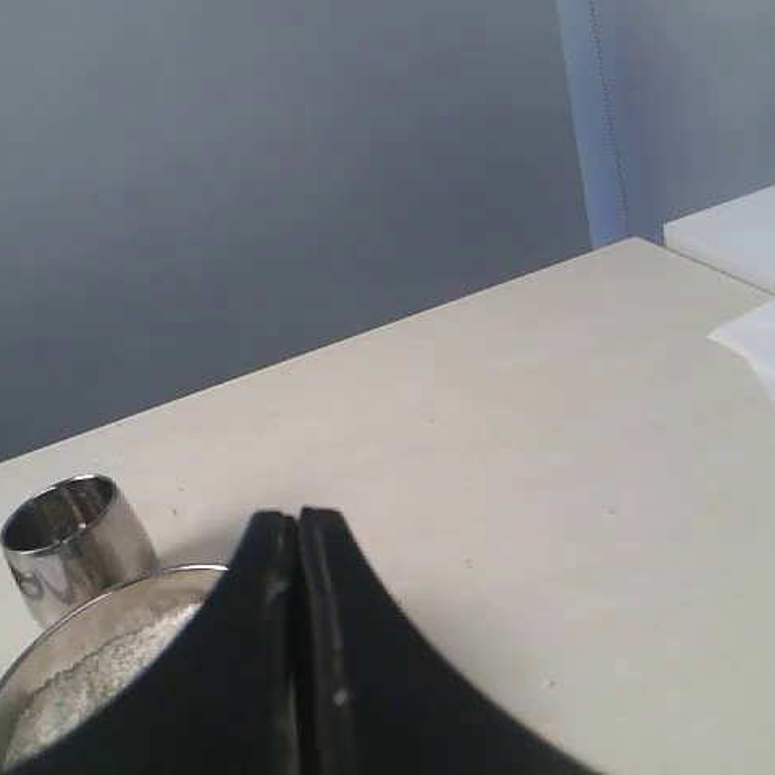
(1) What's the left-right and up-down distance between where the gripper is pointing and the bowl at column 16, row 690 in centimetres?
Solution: left by 12.6 centimetres and down by 19.6 centimetres
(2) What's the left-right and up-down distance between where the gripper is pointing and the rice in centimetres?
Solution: left by 9.6 centimetres and down by 20.0 centimetres
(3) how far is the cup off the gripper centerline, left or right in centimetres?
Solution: left by 11.4 centimetres
